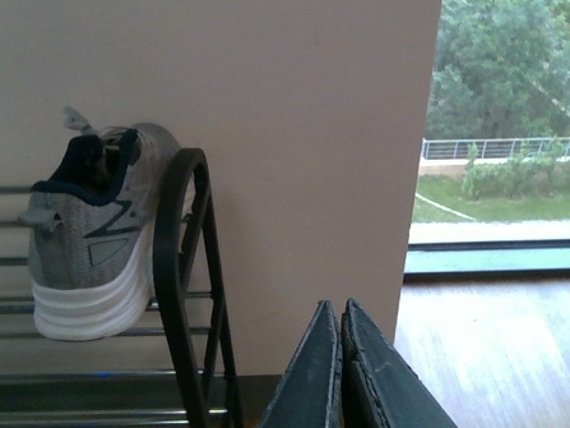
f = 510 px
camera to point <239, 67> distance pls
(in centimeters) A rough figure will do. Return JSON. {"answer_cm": 49}
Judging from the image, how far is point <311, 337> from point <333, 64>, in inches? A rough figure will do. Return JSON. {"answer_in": 17}
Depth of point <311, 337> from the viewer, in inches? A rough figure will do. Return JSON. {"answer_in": 3}
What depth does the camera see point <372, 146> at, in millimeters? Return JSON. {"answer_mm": 537}
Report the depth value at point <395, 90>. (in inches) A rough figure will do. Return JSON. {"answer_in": 20}
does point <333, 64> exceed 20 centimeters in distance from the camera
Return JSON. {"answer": true}
